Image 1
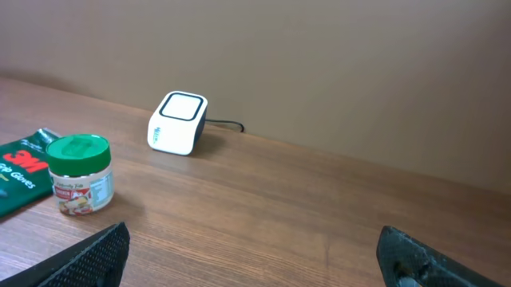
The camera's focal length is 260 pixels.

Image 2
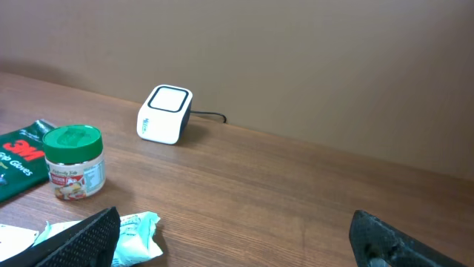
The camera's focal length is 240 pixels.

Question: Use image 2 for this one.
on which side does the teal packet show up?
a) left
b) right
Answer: a

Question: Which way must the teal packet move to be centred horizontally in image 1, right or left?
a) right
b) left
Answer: a

